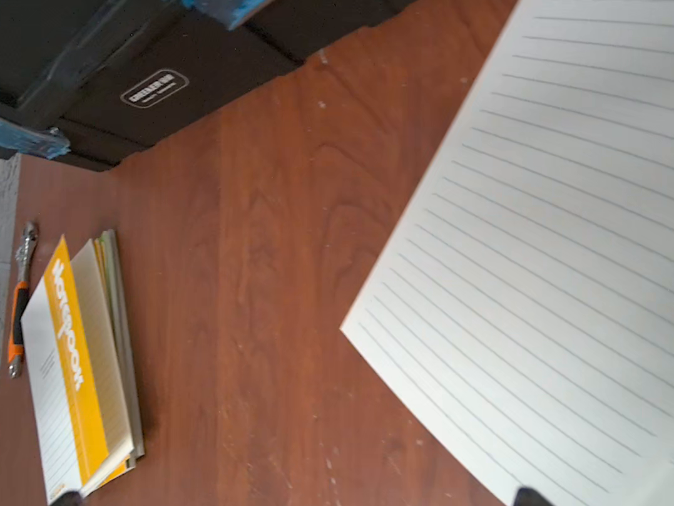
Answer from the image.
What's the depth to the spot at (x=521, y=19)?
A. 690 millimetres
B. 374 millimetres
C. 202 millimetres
C
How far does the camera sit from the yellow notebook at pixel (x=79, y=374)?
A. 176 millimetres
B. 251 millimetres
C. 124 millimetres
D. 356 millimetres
D
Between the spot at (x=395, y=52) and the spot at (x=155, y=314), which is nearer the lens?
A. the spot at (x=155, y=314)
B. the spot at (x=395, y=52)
B
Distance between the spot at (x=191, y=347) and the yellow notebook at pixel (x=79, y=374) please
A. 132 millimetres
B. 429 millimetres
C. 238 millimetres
A
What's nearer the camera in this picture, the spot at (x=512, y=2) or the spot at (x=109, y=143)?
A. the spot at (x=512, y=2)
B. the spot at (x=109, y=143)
A
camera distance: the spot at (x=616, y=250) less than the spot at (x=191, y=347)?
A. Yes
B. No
A
